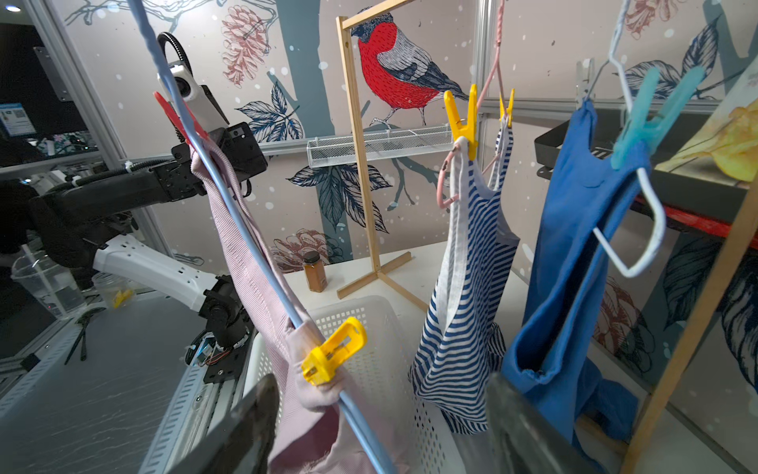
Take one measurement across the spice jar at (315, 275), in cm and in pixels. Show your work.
Physical span ≈ 11.4 cm
Endpoints: (310, 251), (320, 292)
Span in pixels = √((320 − 310)² + (292 − 251)²) = 42 px
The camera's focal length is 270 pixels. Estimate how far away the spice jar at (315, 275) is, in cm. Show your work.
Distance = focal length × physical span / span in pixels = 270 × 11.4 / 42 = 73.3 cm
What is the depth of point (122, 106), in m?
0.666
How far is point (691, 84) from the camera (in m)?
0.144
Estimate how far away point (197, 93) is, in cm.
32.6
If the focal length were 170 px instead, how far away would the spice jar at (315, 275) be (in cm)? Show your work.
Distance = focal length × physical span / span in pixels = 170 × 11.4 / 42 = 46.1 cm
